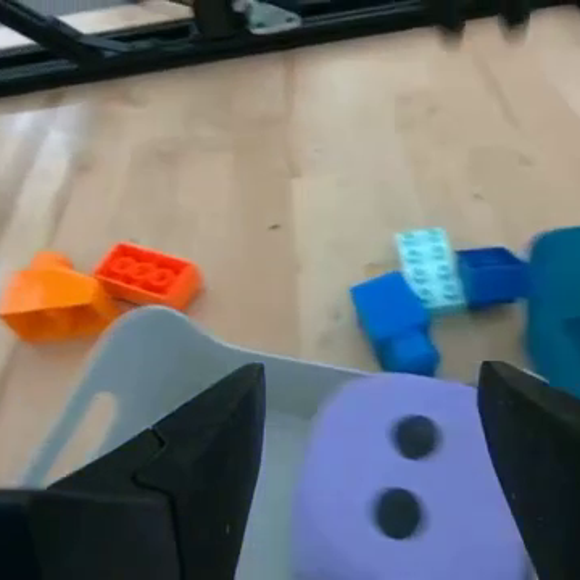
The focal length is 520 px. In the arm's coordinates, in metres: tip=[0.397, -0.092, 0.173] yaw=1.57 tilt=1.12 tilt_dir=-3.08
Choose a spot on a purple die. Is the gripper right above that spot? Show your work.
Purple die: pixel (401, 516)
Spot straight below the gripper: (383, 522)
Error right in the image: about 0.006 m
Error up in the image: about 0.002 m
Image right, in the arm's axes = (cos(yaw), sin(yaw)) = (cos(1.57), sin(1.57)) = (0.001, 1.000)
Image up, in the arm's axes = (-sin(yaw), cos(yaw)) = (-1.000, 0.001)
Move = error right * image right + error up * image up = 0.006 * (0.001, 1.000) + 0.002 * (-1.000, 0.001) = (-0.002, 0.006) m
Target = tip + move = (0.397, -0.092) + (-0.002, 0.006) = (0.395, -0.086) m
Length of the move = sqrt((-0.002)^2 + 0.006^2) = 0.006 m
Lined up (within 0.02 m)? 0.006 < 0.02, so yes
